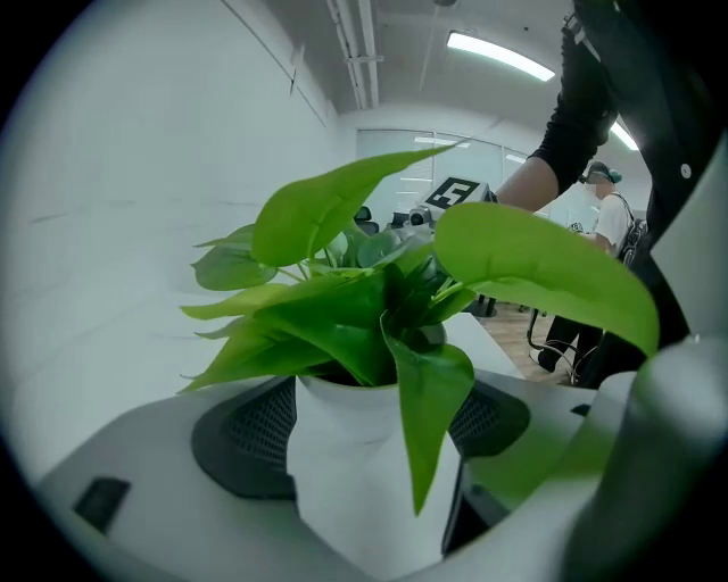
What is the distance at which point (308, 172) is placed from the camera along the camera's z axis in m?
1.301

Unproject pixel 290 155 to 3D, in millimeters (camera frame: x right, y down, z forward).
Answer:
(-545, -977, 990)

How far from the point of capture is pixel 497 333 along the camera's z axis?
158.1 cm

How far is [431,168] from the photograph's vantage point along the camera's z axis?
1906mm

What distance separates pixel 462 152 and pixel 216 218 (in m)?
2.747

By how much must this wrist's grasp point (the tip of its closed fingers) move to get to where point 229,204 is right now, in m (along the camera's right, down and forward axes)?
(-0.638, -0.452, 0.508)

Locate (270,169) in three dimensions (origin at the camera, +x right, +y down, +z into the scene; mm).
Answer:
(-582, -732, 835)

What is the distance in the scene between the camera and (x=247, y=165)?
0.658 metres

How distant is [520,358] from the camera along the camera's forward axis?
50.15 inches

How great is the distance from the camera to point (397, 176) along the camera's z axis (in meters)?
1.984

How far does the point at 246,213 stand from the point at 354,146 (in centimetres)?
189.1

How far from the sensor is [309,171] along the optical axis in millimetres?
1320

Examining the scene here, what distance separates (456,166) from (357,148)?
4.366 ft

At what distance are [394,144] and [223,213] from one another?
2207 mm

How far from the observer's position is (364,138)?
5.929 ft

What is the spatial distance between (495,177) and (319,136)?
2.327m

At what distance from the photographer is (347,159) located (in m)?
1.902

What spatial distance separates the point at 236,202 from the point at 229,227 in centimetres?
13.1

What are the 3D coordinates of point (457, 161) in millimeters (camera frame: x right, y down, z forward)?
(1219, -1724, 1824)
